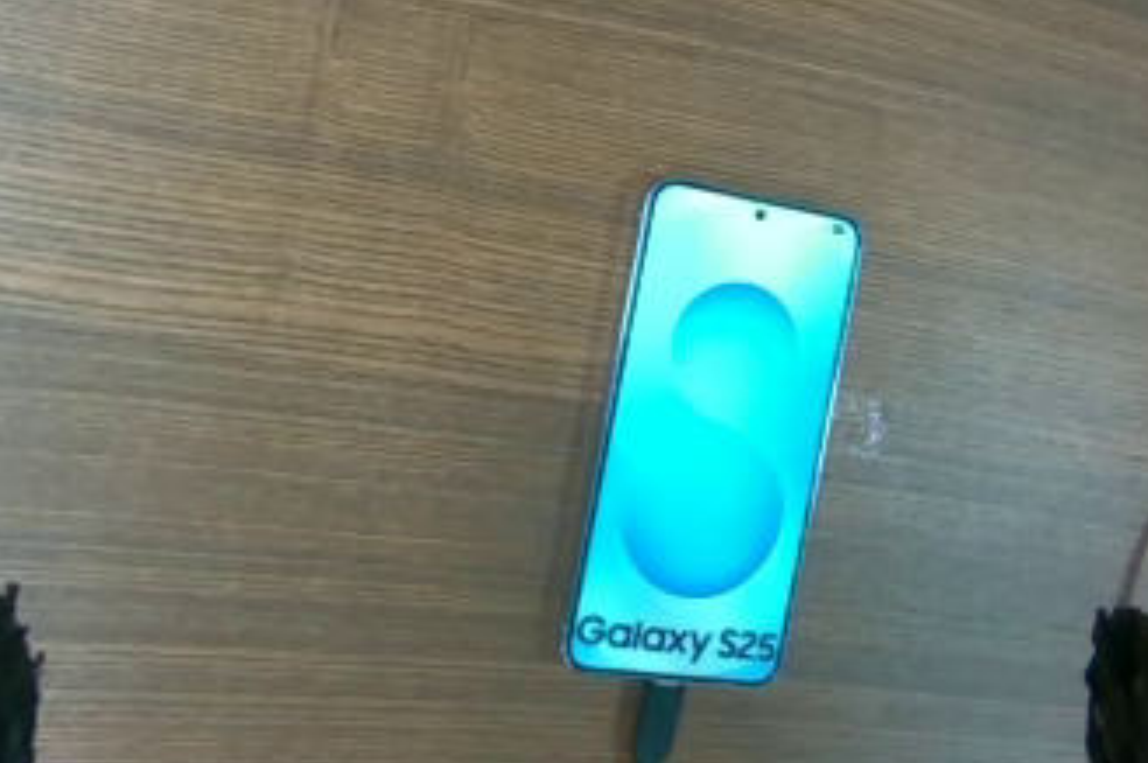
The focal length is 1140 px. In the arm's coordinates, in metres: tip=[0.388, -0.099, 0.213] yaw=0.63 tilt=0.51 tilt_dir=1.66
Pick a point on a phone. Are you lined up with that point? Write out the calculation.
Phone: at (747, 264)
Spot straight below the gripper: (348, 367)
Error right in the image ≈ 0.116 m
Error up in the image ≈ 0.030 m
Image right, in the arm's axes = (cos(yaw), sin(yaw)) = (cos(0.63), sin(0.63)) = (0.808, 0.589)
Image up, in the arm's axes = (-sin(yaw), cos(yaw)) = (-0.589, 0.808)
Move = error right × image right + error up × image up = 0.116 × (0.808, 0.589) + 0.030 × (-0.589, 0.808) = (0.076, 0.093) m
Target = tip + move = (0.388, -0.099) + (0.076, 0.093) = (0.464, -0.006) m
Distance to move = √(0.076² + 0.093²) = 0.120 m
Lined up (within 0.02 m)? 0.120 ≥ 0.02, so no
